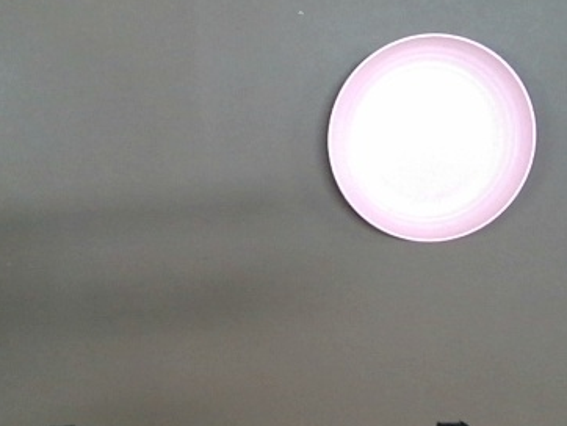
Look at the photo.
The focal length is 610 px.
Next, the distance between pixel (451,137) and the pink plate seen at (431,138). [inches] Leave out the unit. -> 0.8
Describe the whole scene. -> A round, pale pink dish with a bright, washed-out white centre sits at the upper right of a plain grey surface. Soft shadows stretch across the left side, and small dark shapes just show at the bottom edge. The rest of the surface is mostly bare.
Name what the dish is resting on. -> A plain grey surface.
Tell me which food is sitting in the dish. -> None; the dish looks empty.
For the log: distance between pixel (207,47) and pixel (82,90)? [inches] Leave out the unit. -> 5.2
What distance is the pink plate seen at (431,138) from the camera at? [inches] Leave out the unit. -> 23.1
